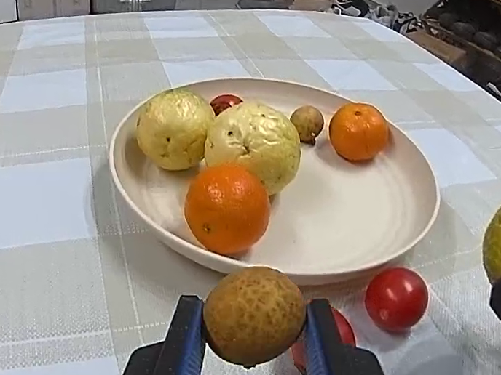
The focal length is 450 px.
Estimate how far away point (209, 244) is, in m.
0.248
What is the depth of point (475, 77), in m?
1.881
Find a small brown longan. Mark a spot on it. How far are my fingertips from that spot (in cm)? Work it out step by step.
Where the fingertips would meet: pixel (253, 311), depth ~ 13.1 cm
Small brown longan: pixel (255, 324), depth ~ 10.8 cm
Ahead = object depth - fingertip depth = 10.8 - 13.1 = -2.3 cm
Right of the fingertips ~ 0.1 cm
Down from the fingertips ~ -0.3 cm
Distance = sqrt(ahead**2 + right**2 + down**2) = sqrt((-2.3)**2 + 0.1**2 + (-0.3)**2) = 2.3 cm
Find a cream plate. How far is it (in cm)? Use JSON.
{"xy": [360, 219], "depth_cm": 30.8}
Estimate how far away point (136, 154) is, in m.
0.315
